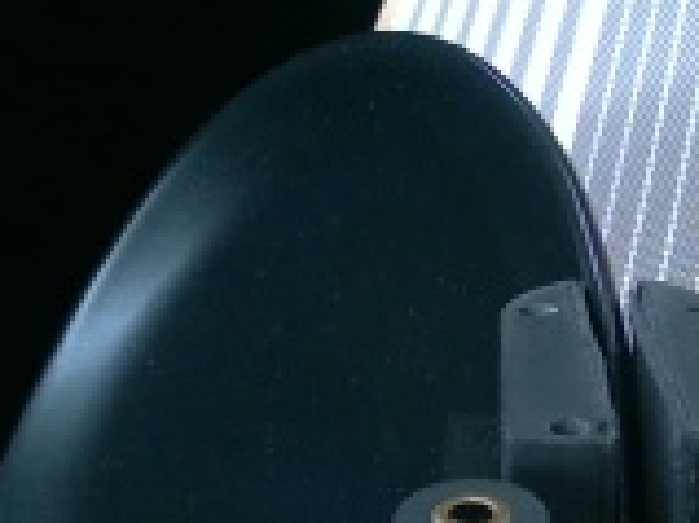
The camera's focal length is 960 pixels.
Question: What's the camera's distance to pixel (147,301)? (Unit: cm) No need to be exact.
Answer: Its depth is about 24 centimeters.

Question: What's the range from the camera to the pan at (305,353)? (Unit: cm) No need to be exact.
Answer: Close to 20 centimeters.

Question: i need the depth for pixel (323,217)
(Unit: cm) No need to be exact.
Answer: About 20 centimeters from the camera.

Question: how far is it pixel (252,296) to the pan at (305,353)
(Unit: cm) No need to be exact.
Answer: Roughly 2 centimeters in a straight line.

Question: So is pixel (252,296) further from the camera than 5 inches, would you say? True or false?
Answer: true

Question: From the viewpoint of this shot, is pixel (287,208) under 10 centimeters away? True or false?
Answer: false

